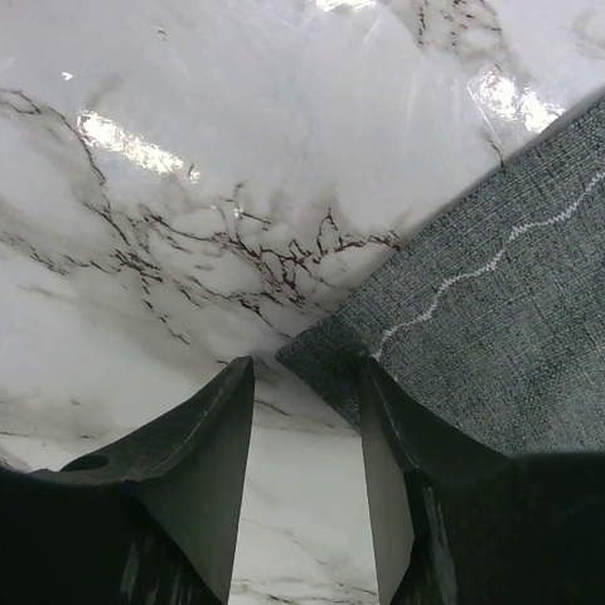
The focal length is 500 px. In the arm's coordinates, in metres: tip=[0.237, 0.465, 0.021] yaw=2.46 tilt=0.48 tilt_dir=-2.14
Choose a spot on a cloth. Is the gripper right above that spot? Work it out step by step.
Cloth: pixel (550, 318)
Where the gripper would land: (305, 363)
Offset right in the image ≈ 0.072 m
Offset up in the image ≈ 0.016 m
Image right, in the arm's axes = (cos(yaw), sin(yaw)) = (cos(2.46), sin(2.46)) = (-0.777, 0.630)
Image up, in the arm's axes = (-sin(yaw), cos(yaw)) = (-0.630, -0.777)
Move = offset right × image right + offset up × image up = 0.072 × (-0.777, 0.630) + 0.016 × (-0.630, -0.777) = (-0.066, 0.033) m
Target = tip + move = (0.237, 0.465) + (-0.066, 0.033) = (0.171, 0.498) m
Distance to move = √((-0.066)² + 0.033²) = 0.074 m
Lined up (within 0.02 m)? 0.074 ≥ 0.02, so no
